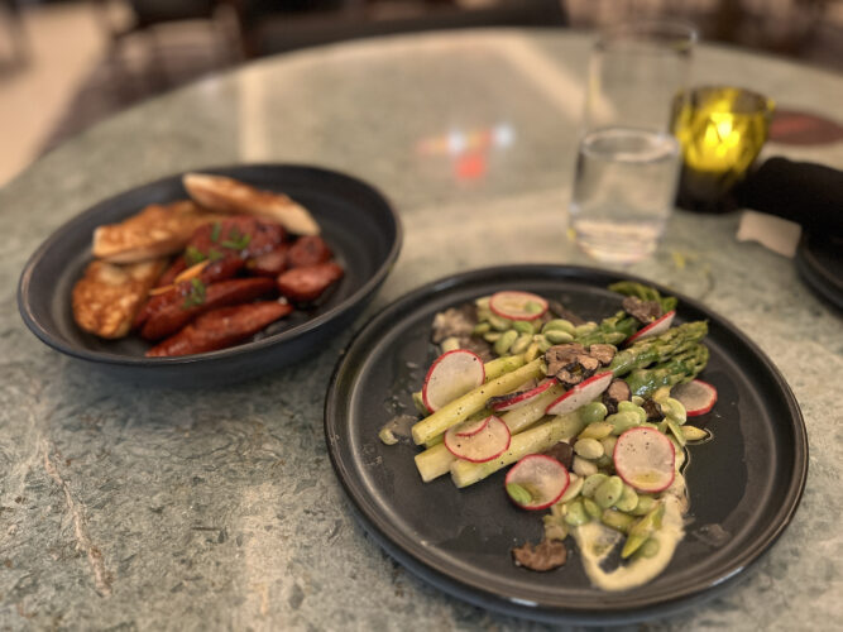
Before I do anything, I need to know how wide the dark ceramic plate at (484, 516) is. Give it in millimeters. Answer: 214 millimetres.
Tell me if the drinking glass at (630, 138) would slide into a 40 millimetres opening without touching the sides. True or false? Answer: False.
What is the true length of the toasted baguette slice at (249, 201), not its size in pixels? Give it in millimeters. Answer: 86 millimetres.
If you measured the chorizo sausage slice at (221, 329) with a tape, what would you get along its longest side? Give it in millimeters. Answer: 78 millimetres.
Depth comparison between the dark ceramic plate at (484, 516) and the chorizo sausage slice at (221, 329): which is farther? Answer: The chorizo sausage slice.
